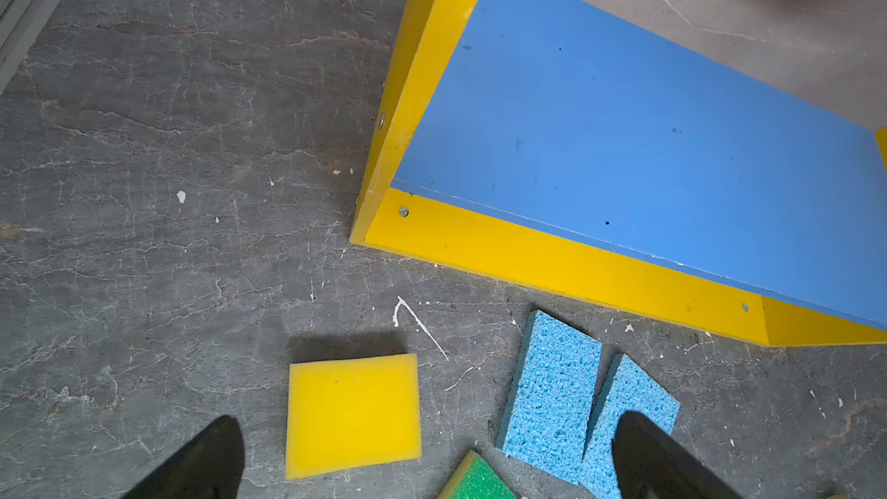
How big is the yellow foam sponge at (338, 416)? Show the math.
Real span ≈ 9.6 cm
Edge pixels: (288, 421), (419, 410)
Span in pixels = √((419 − 288)² + (421 − 410)²) = 131 px
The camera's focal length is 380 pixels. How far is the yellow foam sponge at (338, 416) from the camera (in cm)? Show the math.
Depth = focal length × real span ÷ span in pixels = 380 × 9.6 ÷ 131 = 27.8 cm
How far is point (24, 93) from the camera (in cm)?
31.2
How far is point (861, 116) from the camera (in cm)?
62.2
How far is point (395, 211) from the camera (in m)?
0.362
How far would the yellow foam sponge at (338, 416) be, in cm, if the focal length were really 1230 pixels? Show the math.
Depth = focal length × real span ÷ span in pixels = 1230 × 9.6 ÷ 131 = 90.1 cm
